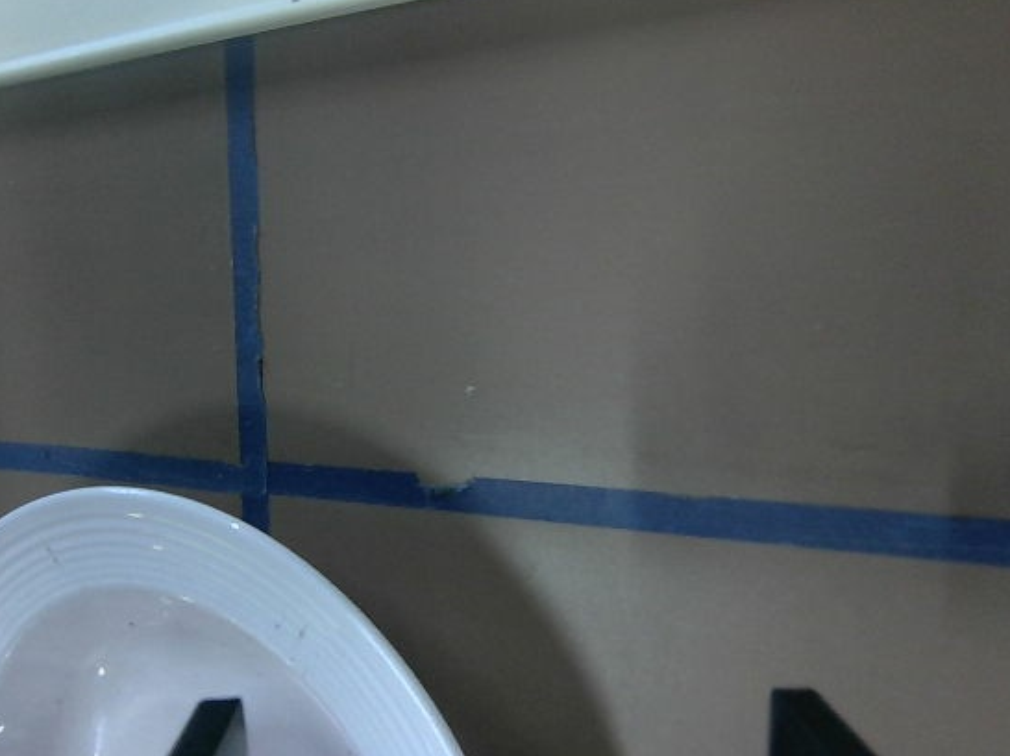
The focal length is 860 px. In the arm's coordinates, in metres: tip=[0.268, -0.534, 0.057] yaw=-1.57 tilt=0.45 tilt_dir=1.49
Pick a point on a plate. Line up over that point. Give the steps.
Plate: pixel (396, 718)
Spot straight below the gripper: (588, 629)
Error right in the picture ≈ -0.037 m
Error up in the picture ≈ -0.017 m
Picture right, in the arm's axes = (cos(yaw), sin(yaw)) = (cos(-1.57), sin(-1.57)) = (0.001, -1.000)
Picture up, in the arm's axes = (-sin(yaw), cos(yaw)) = (1.000, 0.001)
Move = error right * picture right + error up * picture up = -0.037 * (0.001, -1.000) + (-0.017) * (1.000, 0.001) = (-0.017, 0.037) m
Target = tip + move = (0.268, -0.534) + (-0.017, 0.037) = (0.251, -0.497) m
Distance to move = sqrt((-0.017)^2 + 0.037^2) = 0.041 m
Already lined up (within 0.02 m)? 0.041 >= 0.02, so no
